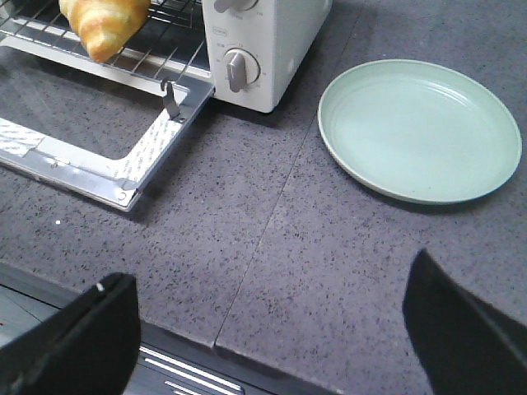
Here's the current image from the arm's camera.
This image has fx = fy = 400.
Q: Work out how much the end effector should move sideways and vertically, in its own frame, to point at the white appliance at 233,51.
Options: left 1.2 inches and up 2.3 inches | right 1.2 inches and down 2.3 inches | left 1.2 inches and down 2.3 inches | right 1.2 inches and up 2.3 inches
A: left 1.2 inches and up 2.3 inches
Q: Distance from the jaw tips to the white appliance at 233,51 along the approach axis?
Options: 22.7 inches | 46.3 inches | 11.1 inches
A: 11.1 inches
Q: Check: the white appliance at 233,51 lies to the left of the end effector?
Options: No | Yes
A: Yes
